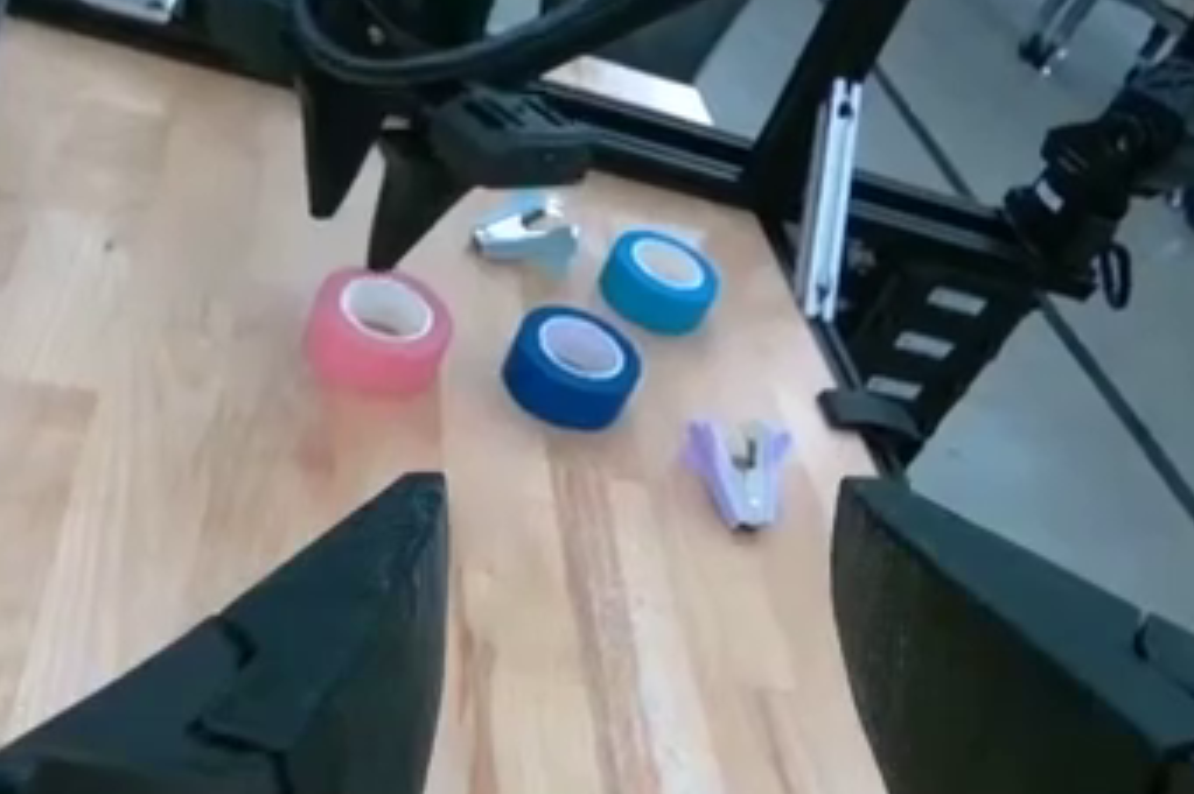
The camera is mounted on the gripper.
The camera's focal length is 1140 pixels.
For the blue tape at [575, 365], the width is 0.055 m.
